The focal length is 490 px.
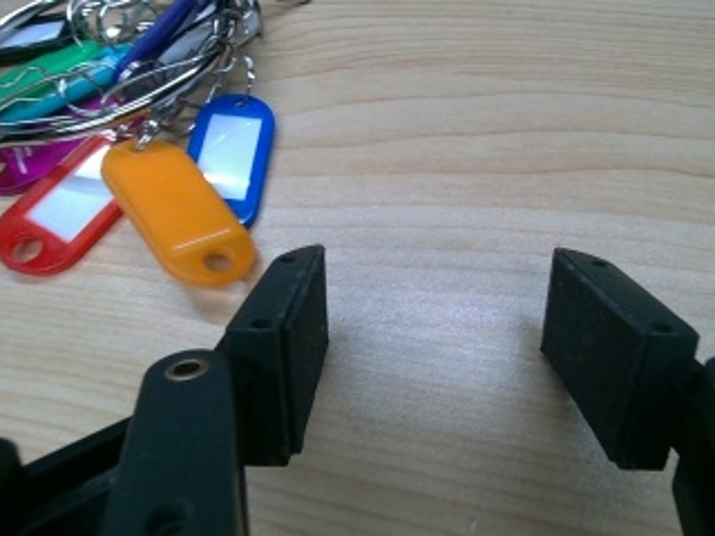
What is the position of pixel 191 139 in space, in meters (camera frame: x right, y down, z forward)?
(-0.046, -0.035, 0.138)

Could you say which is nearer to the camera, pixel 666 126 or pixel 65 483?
pixel 65 483

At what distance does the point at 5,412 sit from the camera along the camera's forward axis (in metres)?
0.112

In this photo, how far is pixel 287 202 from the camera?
133 mm

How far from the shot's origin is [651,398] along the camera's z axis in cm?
6.7

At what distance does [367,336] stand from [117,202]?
75mm

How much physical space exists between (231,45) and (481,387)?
12.0cm

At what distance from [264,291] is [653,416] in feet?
0.205

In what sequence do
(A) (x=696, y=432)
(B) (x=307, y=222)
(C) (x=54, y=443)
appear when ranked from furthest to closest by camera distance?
(B) (x=307, y=222), (C) (x=54, y=443), (A) (x=696, y=432)

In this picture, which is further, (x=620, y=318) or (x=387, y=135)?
(x=387, y=135)

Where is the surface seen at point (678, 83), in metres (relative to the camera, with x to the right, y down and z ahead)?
(0.100, -0.058, 0.143)

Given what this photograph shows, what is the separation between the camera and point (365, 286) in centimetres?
12.0

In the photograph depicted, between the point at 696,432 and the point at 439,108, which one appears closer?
the point at 696,432

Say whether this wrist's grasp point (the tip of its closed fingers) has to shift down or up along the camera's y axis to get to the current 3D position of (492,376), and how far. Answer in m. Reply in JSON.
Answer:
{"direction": "down", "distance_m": 0.018}

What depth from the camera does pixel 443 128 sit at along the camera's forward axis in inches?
5.57

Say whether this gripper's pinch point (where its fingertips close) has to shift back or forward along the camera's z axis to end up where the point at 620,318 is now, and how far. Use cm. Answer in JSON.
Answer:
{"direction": "back", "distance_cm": 4.2}

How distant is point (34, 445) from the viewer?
0.108 metres

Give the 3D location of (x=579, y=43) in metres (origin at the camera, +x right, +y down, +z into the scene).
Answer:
(0.074, -0.074, 0.154)

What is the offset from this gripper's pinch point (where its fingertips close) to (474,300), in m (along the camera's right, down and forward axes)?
(0.010, 0.001, 0.005)

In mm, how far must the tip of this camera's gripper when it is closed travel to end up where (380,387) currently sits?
24

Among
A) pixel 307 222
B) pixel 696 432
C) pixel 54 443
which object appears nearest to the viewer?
pixel 696 432

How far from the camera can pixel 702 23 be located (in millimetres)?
155

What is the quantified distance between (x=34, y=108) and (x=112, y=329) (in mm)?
74

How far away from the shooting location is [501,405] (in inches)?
4.08

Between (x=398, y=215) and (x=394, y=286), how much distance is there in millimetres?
21

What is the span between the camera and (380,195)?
132 millimetres
